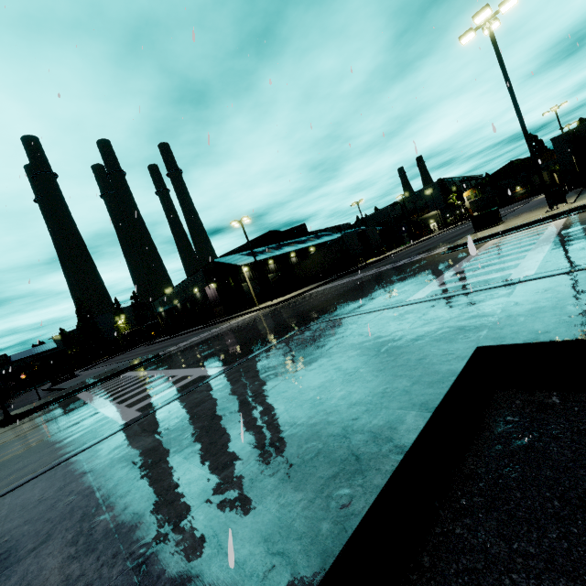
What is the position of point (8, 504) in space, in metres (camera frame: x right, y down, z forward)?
(-3.65, 2.71, 3.76)

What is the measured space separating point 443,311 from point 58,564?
529cm

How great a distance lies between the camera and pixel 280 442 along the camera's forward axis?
107 inches

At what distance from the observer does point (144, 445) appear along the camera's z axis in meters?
3.99

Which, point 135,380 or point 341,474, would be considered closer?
point 341,474

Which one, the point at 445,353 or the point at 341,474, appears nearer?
the point at 341,474

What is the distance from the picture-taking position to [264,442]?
2.84 meters

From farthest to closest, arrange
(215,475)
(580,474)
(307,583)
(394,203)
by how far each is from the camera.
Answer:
(394,203) → (215,475) → (580,474) → (307,583)

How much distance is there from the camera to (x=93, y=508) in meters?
2.83

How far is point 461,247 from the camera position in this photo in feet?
51.8

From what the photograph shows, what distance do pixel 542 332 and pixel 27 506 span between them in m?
6.00

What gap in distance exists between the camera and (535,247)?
859cm

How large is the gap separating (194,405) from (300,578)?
3.96 m

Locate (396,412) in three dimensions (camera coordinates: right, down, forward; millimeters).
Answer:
(878, 1018, 2496)

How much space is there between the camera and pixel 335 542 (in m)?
1.54

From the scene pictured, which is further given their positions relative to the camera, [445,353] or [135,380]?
[135,380]

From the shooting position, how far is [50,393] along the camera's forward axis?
29.5 m

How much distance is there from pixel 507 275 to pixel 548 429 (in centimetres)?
543

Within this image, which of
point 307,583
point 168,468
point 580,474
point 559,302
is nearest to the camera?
point 307,583

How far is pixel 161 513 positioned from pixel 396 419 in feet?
6.66

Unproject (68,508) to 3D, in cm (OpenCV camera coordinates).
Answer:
(-232, 223, 303)

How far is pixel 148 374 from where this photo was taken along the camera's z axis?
1370 cm

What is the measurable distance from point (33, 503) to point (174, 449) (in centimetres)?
180
